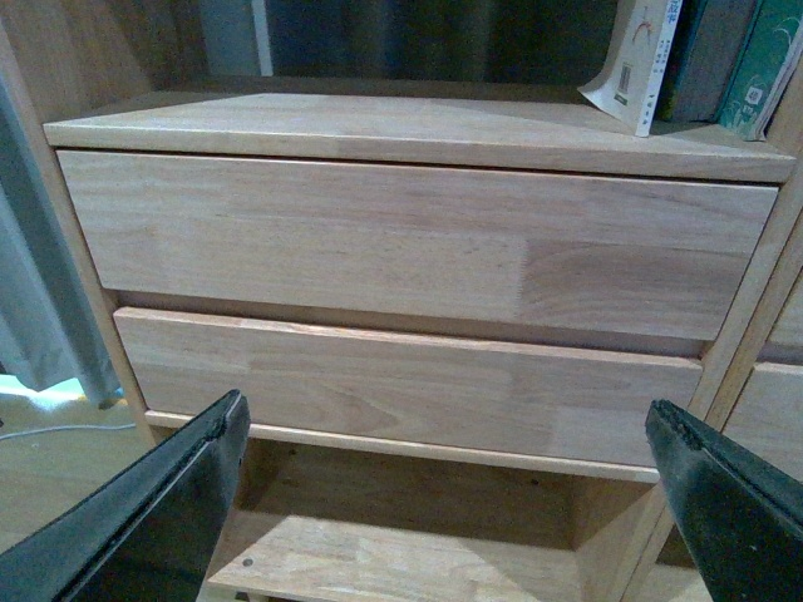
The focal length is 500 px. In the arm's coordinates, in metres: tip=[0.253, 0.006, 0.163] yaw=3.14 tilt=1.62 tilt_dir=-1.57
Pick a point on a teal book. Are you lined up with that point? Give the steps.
Teal book: at (760, 70)
Going straight down, the gripper lands at: (438, 492)
Error right in the picture ≈ 0.253 m
Error up in the picture ≈ 0.320 m
Picture right, in the arm's axes = (cos(yaw), sin(yaw)) = (cos(3.14), sin(3.14)) = (-1.000, 0.002)
Picture up, in the arm's axes = (-sin(yaw), cos(yaw)) = (-0.002, -1.000)
Move = error right * picture right + error up * picture up = 0.253 * (-1.000, 0.002) + 0.320 * (-0.002, -1.000) = (-0.254, -0.319) m
Goal = tip + move = (0.253, 0.006) + (-0.254, -0.319) = (-0.001, -0.313) m
Length of the move = sqrt((-0.254)^2 + (-0.319)^2) = 0.408 m
Lined up (within 0.02 m)? 0.408 >= 0.02, so no
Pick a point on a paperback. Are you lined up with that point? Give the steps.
Paperback: at (638, 65)
Going straight down, the gripper lands at: (438, 492)
Error right in the picture ≈ 0.173 m
Error up in the picture ≈ 0.344 m
Picture right, in the arm's axes = (cos(yaw), sin(yaw)) = (cos(3.14), sin(3.14)) = (-1.000, 0.002)
Picture up, in the arm's axes = (-sin(yaw), cos(yaw)) = (-0.002, -1.000)
Move = error right * picture right + error up * picture up = 0.173 * (-1.000, 0.002) + 0.344 * (-0.002, -1.000) = (-0.174, -0.344) m
Goal = tip + move = (0.253, 0.006) + (-0.174, -0.344) = (0.079, -0.338) m
Length of the move = sqrt((-0.174)^2 + (-0.344)^2) = 0.386 m
Lined up (within 0.02 m)? 0.386 >= 0.02, so no
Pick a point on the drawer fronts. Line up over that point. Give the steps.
Drawer fronts: at (414, 238)
Going straight down, the gripper lands at: (438, 492)
Error right in the picture ≈ 0.004 m
Error up in the picture ≈ 0.298 m
Picture right, in the arm's axes = (cos(yaw), sin(yaw)) = (cos(3.14), sin(3.14)) = (-1.000, 0.002)
Picture up, in the arm's axes = (-sin(yaw), cos(yaw)) = (-0.002, -1.000)
Move = error right * picture right + error up * picture up = 0.004 * (-1.000, 0.002) + 0.298 * (-0.002, -1.000) = (-0.005, -0.298) m
Goal = tip + move = (0.253, 0.006) + (-0.005, -0.298) = (0.248, -0.292) m
Length of the move = sqrt((-0.005)^2 + (-0.298)^2) = 0.298 m
Lined up already (within 0.02 m)? 0.298 >= 0.02, so no
